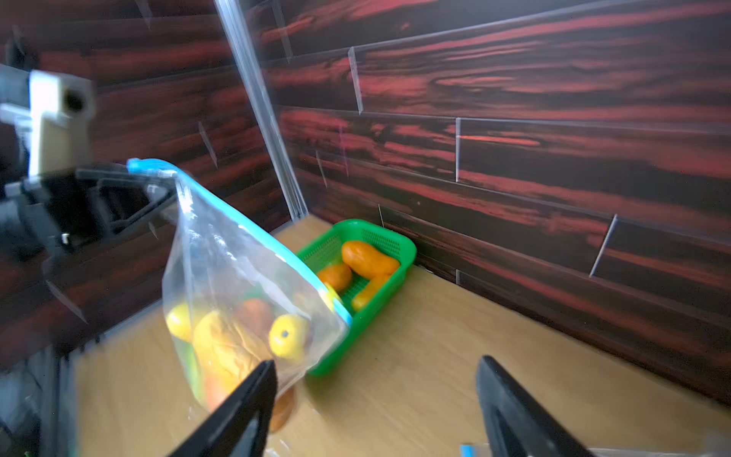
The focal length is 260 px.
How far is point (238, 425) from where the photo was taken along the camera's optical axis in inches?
2.79

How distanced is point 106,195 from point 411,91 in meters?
0.44

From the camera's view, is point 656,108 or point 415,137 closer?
point 656,108

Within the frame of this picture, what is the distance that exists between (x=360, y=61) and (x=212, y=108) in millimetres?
516

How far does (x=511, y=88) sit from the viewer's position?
0.35 metres

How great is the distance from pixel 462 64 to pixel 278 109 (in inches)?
24.26

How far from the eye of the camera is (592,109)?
0.31 m

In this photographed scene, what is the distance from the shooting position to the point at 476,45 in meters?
0.36

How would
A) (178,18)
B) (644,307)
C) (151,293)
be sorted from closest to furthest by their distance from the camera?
(644,307), (178,18), (151,293)

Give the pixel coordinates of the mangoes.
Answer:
(225, 344)

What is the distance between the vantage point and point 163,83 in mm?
668

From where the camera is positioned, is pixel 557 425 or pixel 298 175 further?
pixel 298 175

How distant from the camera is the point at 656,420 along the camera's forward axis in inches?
14.66

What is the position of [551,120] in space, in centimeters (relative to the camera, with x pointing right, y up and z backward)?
(24.1, 13.1, -33.9)

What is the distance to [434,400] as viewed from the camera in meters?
0.44

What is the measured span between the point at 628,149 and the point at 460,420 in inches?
16.69

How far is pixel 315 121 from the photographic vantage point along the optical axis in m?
0.70

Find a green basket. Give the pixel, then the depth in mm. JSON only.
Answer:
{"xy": [403, 249], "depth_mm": 632}

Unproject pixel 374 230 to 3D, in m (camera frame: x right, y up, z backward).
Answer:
(0.013, -0.009, -0.691)

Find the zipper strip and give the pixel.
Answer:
(253, 234)
